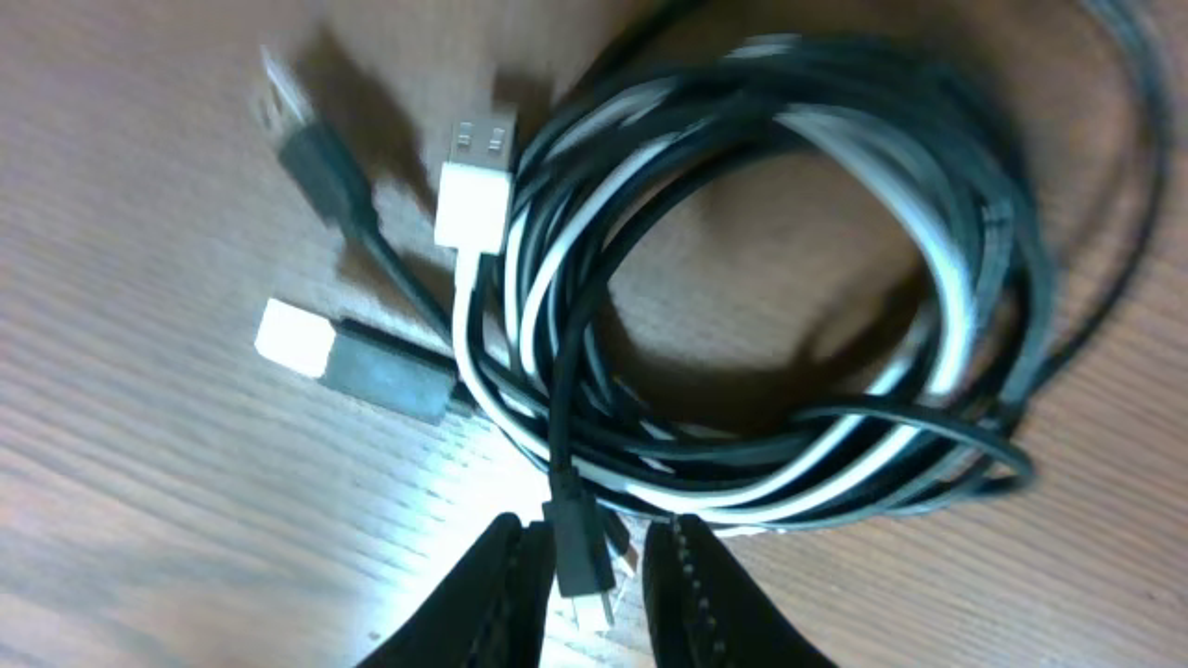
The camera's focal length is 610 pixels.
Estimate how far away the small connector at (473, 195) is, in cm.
11.5
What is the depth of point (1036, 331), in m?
0.133
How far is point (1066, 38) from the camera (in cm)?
11.6
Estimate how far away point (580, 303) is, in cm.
12.3
